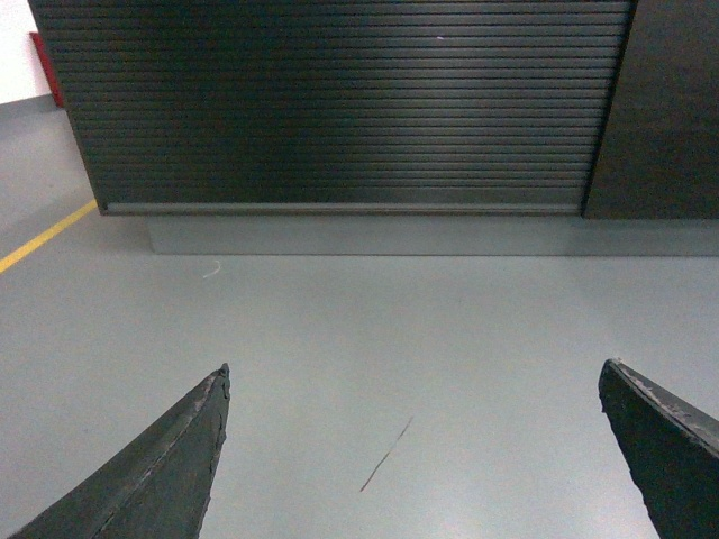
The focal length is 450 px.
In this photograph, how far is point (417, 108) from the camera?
1.093 m

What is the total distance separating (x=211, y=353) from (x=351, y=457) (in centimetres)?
41.5

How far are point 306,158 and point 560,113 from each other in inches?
24.99

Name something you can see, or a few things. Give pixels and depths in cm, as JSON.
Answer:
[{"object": "plain dark panel", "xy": [669, 107], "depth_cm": 105.2}]

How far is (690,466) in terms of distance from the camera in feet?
0.240

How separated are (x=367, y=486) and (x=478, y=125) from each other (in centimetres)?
85.4

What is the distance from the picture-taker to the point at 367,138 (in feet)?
3.715

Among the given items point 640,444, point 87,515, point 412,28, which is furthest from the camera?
point 412,28

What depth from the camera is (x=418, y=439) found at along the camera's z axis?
788mm

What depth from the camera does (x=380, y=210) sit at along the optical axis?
4.014 feet

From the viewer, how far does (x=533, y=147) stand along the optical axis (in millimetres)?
1126

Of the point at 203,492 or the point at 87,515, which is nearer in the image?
the point at 87,515

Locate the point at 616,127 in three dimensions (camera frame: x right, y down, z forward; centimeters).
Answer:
(59.6, -36.7, 108.1)

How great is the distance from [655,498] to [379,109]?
43.77 inches

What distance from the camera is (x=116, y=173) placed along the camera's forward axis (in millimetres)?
1210

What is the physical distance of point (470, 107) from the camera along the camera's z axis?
108.7 centimetres

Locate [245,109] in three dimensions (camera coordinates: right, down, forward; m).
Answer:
(-0.304, -0.420, 1.108)

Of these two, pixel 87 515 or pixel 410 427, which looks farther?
pixel 410 427
